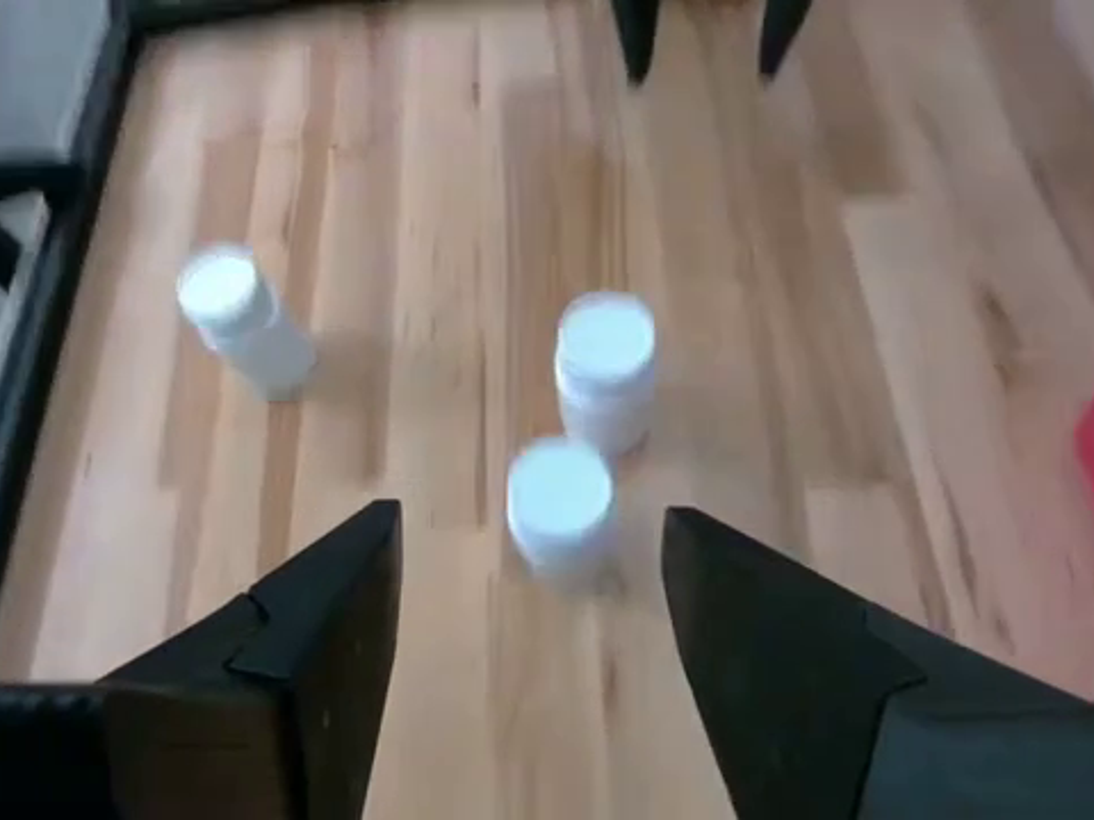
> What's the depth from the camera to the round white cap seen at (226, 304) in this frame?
approximately 30.6 cm
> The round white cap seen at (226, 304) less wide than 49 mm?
yes
